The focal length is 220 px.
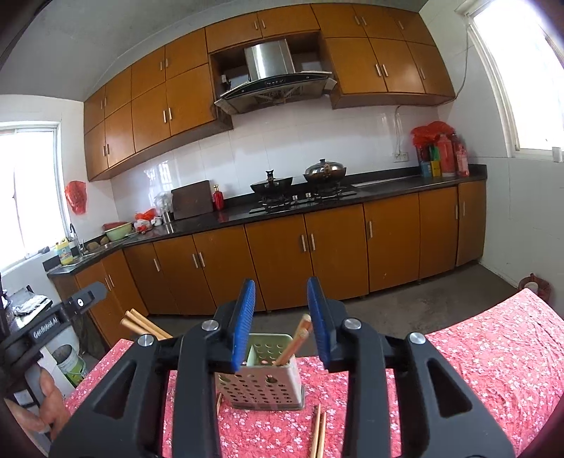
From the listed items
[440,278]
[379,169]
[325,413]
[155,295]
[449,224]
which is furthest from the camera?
[379,169]

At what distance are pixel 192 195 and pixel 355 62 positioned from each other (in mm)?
1759

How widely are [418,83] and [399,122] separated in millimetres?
461

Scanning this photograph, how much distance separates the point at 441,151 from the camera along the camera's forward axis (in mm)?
1315

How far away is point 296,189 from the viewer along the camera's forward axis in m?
1.635

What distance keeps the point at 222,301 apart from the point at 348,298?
3.017ft

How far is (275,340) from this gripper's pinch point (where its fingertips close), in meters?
0.193

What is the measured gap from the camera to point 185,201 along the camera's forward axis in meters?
1.844

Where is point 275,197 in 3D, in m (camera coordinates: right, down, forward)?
(-0.046, -0.226, 1.553)

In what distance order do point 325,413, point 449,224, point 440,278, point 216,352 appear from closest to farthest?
1. point 216,352
2. point 325,413
3. point 449,224
4. point 440,278

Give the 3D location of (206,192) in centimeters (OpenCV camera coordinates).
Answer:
(-66.0, -32.5, 182.5)

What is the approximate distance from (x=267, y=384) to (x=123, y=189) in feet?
8.317

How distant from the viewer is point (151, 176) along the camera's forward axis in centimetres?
189.0

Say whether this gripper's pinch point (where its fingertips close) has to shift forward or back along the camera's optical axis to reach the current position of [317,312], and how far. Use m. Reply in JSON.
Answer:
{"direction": "back", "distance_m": 0.041}

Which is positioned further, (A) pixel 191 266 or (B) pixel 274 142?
(B) pixel 274 142

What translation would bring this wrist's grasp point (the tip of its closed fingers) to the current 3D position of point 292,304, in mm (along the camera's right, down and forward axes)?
(73, 501, 1355)

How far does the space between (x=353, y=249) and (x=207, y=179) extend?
137.0 centimetres

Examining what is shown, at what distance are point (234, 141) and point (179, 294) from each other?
135.3cm

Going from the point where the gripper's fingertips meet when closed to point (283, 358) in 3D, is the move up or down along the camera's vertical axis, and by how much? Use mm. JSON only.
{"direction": "down", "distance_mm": 111}

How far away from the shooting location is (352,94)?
1.271m

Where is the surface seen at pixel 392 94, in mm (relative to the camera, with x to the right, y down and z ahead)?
(831, -1010, 1246)

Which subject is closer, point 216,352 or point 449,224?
point 216,352

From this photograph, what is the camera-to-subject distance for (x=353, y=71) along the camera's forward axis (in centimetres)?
121.0

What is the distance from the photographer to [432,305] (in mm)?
1130

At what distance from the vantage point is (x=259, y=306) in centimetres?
150.7

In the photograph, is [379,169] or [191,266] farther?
[379,169]

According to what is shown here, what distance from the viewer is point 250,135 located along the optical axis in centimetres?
173.4
